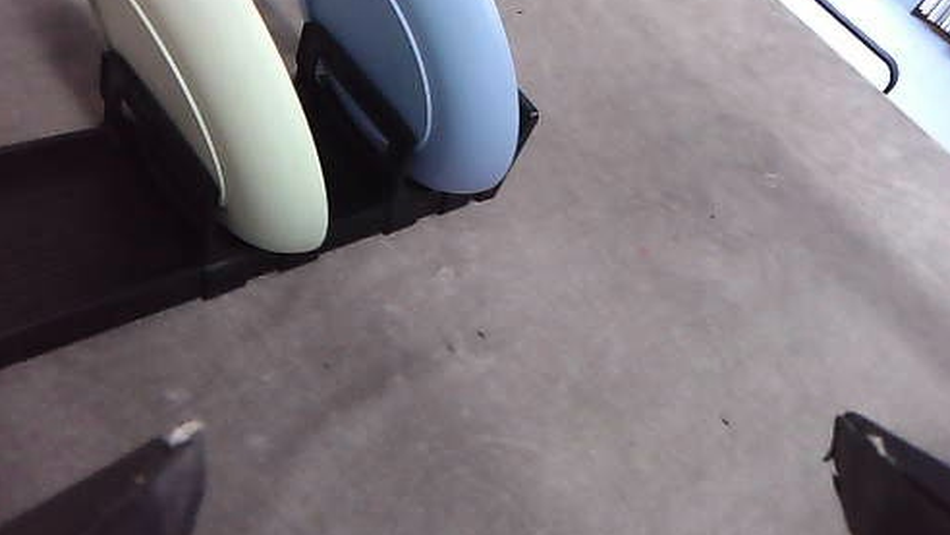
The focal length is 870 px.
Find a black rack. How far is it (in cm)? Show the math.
Pixel: (35, 244)
Edges: (123, 61), (208, 297)
Span in pixels = √((208 - 123)² + (297 - 61)²) = 251 px
Actual span ≈ 12.5 cm
Depth = focal length × actual span / span in pixels = 870 × 12.5 / 251 = 43.3 cm
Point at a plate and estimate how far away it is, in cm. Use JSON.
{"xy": [172, 6], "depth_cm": 33.2}
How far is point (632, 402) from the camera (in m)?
0.528
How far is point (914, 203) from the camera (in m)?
0.827
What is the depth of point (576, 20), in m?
0.795
